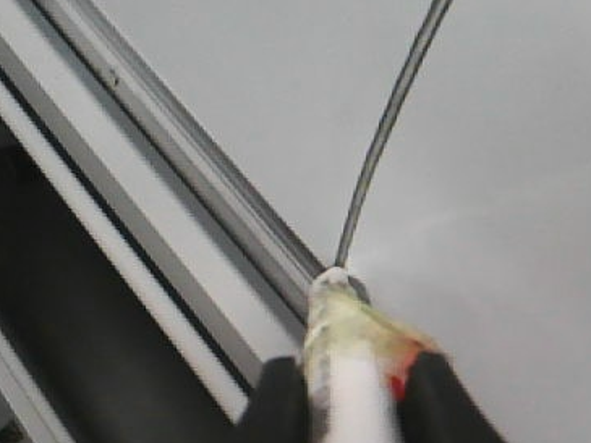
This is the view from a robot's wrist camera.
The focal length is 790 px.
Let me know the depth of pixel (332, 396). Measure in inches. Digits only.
4.2
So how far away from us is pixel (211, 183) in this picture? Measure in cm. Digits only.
23.1
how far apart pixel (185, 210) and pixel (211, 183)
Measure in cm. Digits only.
1.2
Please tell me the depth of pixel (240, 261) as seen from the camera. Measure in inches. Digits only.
9.0
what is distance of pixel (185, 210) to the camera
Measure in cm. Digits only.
23.5
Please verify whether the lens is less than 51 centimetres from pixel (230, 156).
yes
